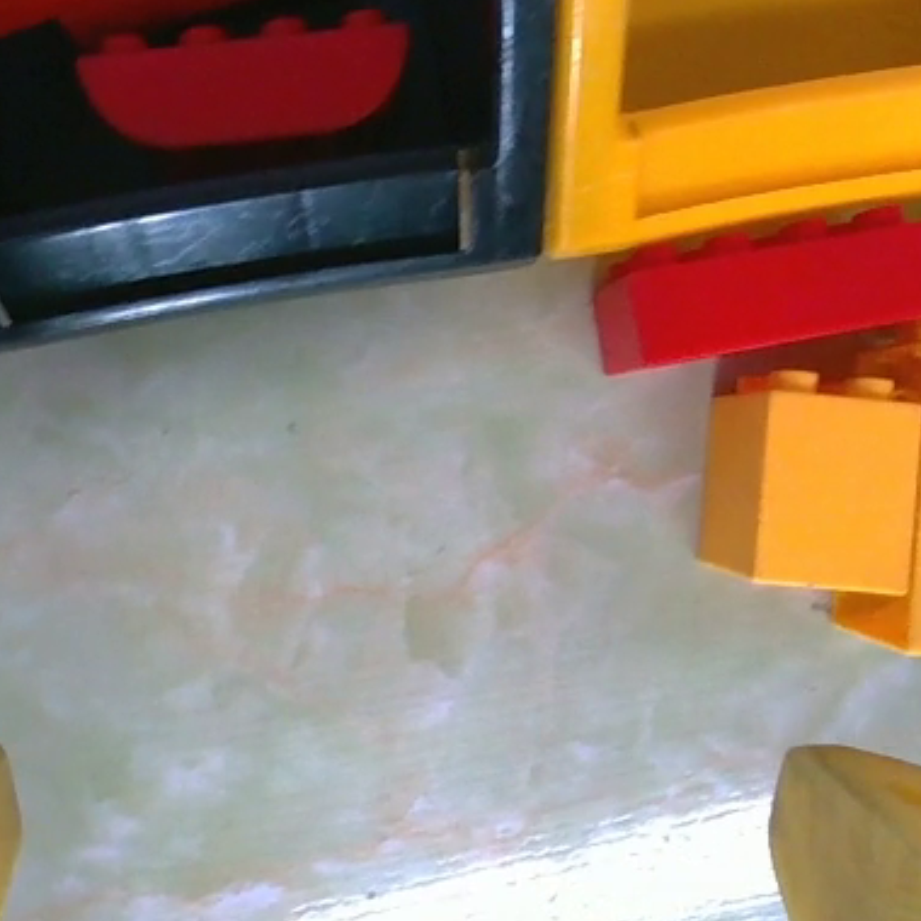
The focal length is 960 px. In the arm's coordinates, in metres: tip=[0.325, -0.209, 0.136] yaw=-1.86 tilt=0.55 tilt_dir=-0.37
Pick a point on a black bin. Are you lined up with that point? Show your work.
Black bin: pixel (214, 255)
Spot straight below the gripper: (369, 588)
Error right in the picture ≈ -0.030 m
Error up in the picture ≈ 0.066 m
Picture right, in the arm's axes = (cos(yaw), sin(yaw)) = (cos(-1.86), sin(-1.86)) = (-0.285, -0.958)
Picture up, in the arm's axes = (-sin(yaw), cos(yaw)) = (0.958, -0.285)
Move = error right × picture right + error up × picture up = -0.030 × (-0.285, -0.958) + 0.066 × (0.958, -0.285) = (0.072, 0.010) m
New position = tip + move = (0.325, -0.209) + (0.072, 0.010) = (0.397, -0.199) m
Length of the move = √(0.072² + 0.010²) = 0.073 m
Lined up (within 0.02 m)? 0.073 ≥ 0.02, so no
